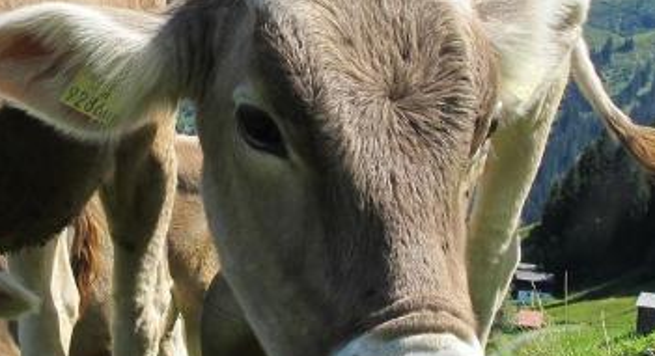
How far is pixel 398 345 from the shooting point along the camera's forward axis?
3510mm

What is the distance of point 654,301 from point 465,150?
29.6m

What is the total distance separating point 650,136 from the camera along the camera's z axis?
8.17m

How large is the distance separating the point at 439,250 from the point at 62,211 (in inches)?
172

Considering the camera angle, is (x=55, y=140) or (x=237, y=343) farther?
(x=55, y=140)

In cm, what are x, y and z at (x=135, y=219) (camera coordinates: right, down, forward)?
(-141, 30, 886)

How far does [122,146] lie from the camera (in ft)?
27.4

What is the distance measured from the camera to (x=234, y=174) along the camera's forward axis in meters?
4.48

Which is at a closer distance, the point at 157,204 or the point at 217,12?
the point at 217,12

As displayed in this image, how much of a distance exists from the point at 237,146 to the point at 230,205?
247 millimetres

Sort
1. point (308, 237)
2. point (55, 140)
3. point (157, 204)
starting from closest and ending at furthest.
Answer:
point (308, 237)
point (55, 140)
point (157, 204)

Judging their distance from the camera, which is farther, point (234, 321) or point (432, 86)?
point (234, 321)

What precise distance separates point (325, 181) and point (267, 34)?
0.61 meters

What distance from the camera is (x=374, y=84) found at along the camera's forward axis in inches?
159

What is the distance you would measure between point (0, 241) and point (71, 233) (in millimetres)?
4253

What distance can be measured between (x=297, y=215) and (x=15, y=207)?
370cm

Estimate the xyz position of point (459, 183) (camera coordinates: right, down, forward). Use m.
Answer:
(0.44, 0.02, 4.17)

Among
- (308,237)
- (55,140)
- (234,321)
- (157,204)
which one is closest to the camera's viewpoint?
(308,237)

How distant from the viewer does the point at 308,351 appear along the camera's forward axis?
155 inches

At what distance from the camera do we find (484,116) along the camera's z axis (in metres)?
4.33

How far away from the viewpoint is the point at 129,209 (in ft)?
29.0

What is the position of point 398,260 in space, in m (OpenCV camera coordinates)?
(0.21, 0.25, 3.75)

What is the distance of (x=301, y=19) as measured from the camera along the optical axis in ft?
13.8
